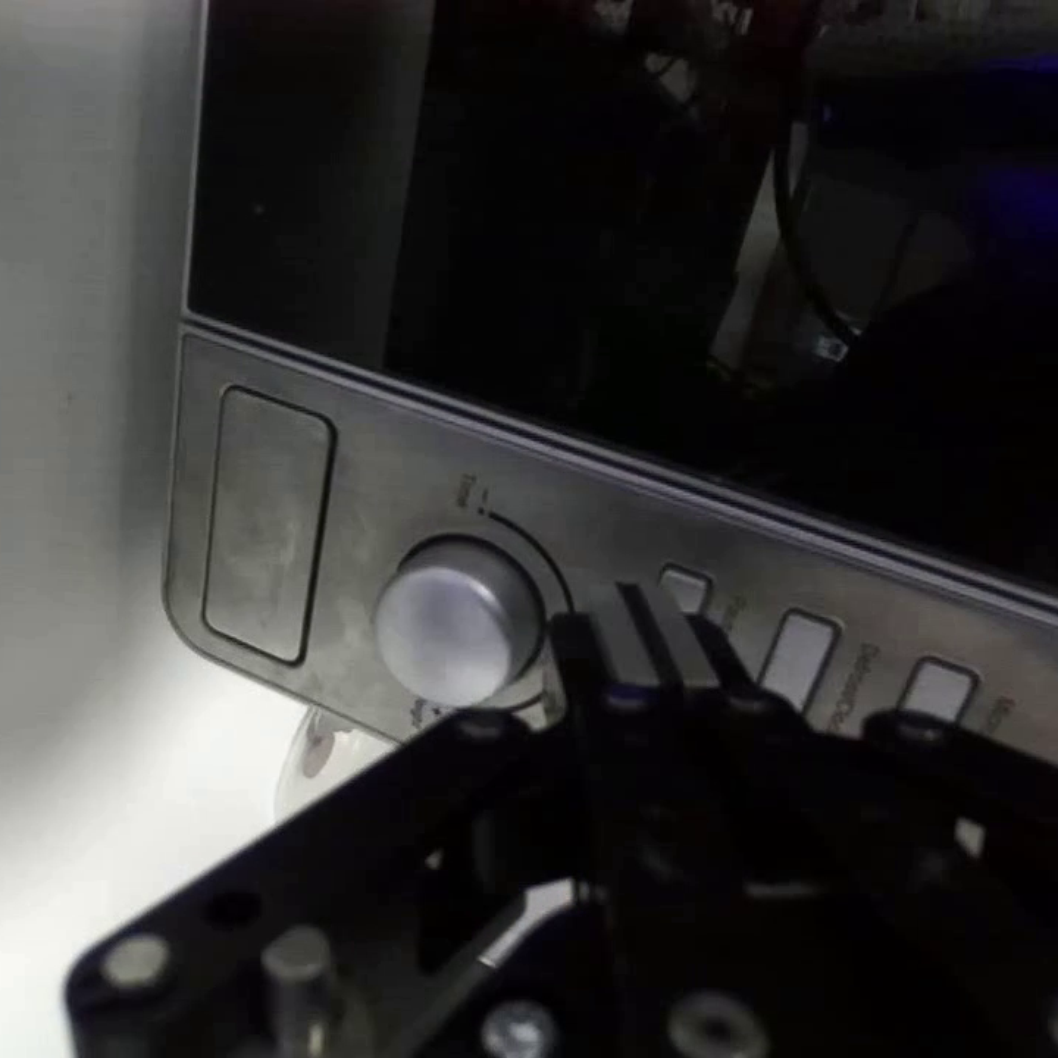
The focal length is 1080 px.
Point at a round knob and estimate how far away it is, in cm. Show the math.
Location: (457, 607)
Endpoints: (399, 680), (515, 565)
Apparent size = √((515 - 399)² + (680 - 565)²) = 163 px
True size ≈ 3.3 cm
Distance from the camera = focal length × true size / apparent size = 1080 × 3.3 / 163 = 21.9 cm
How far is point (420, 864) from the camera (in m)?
0.101
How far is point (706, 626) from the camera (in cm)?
16.7
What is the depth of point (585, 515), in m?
0.192
